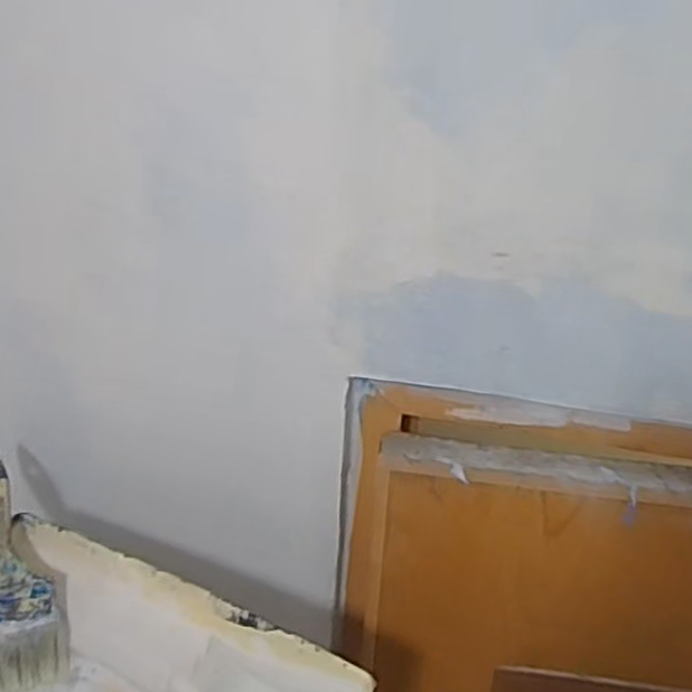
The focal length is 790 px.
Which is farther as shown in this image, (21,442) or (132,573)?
(21,442)

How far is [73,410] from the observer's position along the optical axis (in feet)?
2.483

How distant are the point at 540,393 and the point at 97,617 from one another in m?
0.399

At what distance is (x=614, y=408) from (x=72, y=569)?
1.529 ft

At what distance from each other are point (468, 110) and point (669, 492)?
0.348 metres

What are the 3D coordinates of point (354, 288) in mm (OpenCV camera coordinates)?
(7, -44, 616)

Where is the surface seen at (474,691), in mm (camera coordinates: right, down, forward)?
(131, 353, 782)

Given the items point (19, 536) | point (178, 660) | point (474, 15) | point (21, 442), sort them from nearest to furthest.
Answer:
point (474, 15) → point (178, 660) → point (19, 536) → point (21, 442)

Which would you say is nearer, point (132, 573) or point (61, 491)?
point (132, 573)

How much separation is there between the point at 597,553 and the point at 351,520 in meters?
0.225

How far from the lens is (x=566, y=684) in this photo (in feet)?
2.581

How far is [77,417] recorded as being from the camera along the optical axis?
0.758 m

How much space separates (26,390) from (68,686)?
0.294m

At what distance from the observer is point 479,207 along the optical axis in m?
0.572

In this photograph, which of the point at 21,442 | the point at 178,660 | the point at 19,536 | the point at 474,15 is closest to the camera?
the point at 474,15

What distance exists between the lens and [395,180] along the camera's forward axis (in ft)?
1.898

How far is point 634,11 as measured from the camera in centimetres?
49.9

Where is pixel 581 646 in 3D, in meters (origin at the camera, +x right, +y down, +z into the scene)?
(0.232, 0.296, 0.756)

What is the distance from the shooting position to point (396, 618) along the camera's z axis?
2.454 ft

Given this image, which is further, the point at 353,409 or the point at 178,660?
the point at 353,409

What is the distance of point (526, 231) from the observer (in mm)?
573

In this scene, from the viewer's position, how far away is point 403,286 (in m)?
0.605

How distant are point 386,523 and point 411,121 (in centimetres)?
34.2
